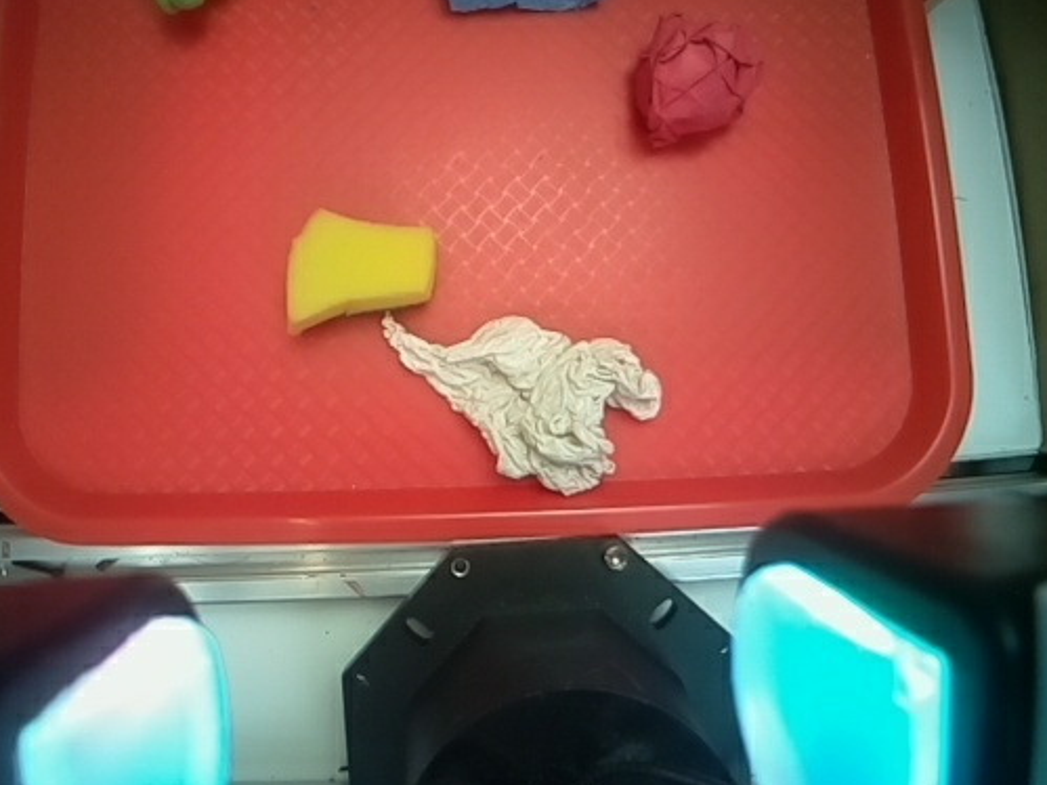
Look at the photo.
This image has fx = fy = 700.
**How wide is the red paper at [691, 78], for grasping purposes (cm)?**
4.9 cm

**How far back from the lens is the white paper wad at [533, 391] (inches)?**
11.3 in

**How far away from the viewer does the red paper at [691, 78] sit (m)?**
0.287 m

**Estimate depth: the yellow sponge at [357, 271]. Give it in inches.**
11.2 in

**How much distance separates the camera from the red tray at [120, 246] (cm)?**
29.6 cm

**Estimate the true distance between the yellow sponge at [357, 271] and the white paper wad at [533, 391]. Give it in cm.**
8.7 cm

